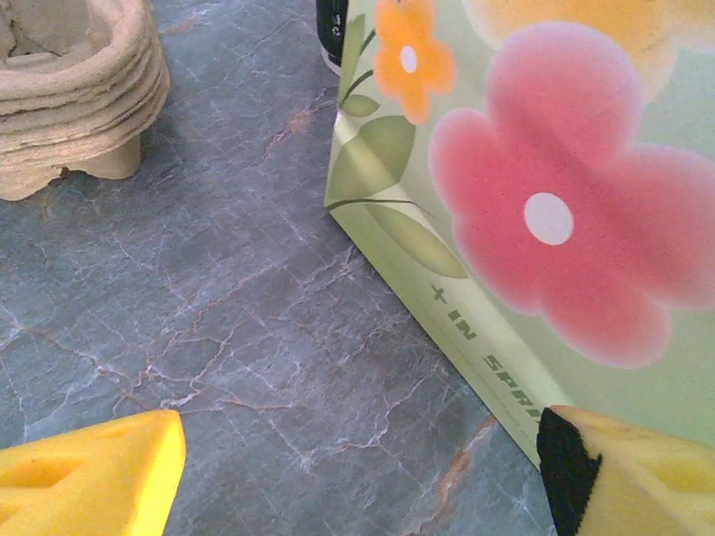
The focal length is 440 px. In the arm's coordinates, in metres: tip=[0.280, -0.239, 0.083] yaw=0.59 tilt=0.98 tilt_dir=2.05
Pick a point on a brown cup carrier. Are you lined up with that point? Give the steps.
Brown cup carrier: pixel (83, 66)
Going straight down, the gripper lands at: (329, 465)
Gap right in the picture ≈ -0.085 m
Gap up in the picture ≈ 0.106 m
Picture right, in the arm's axes = (cos(yaw), sin(yaw)) = (cos(0.59), sin(0.59)) = (0.831, 0.556)
Picture up, in the arm's axes = (-sin(yaw), cos(yaw)) = (-0.556, 0.831)
Move = gap right × picture right + gap up × picture up = -0.085 × (0.831, 0.556) + 0.106 × (-0.556, 0.831) = (-0.130, 0.041) m
Goal = tip + move = (0.280, -0.239) + (-0.130, 0.041) = (0.150, -0.198) m
Length of the move = √((-0.130)² + 0.041²) = 0.136 m
Lined up (within 0.02 m)? 0.136 ≥ 0.02, so no
